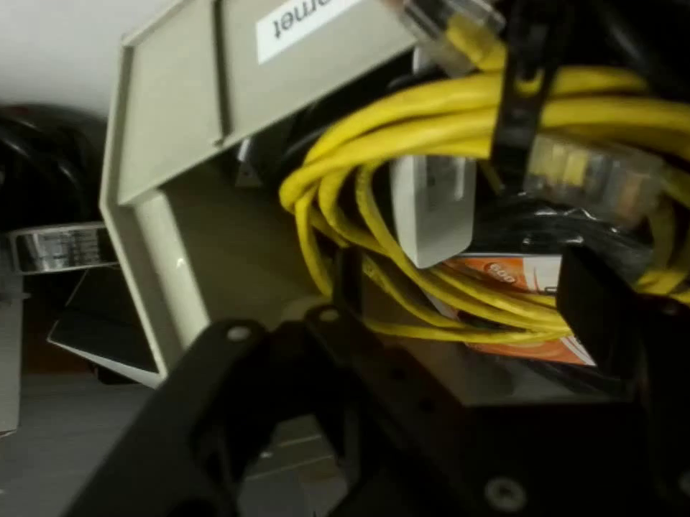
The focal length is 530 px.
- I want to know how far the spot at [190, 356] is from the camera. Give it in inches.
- 4.2 in
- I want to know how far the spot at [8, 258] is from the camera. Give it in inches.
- 10.5 in
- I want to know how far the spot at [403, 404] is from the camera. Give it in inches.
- 3.3 in
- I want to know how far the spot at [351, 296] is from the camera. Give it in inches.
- 5.4 in
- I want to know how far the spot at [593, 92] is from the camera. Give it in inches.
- 4.1 in
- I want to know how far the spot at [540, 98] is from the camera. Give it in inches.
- 4.1 in
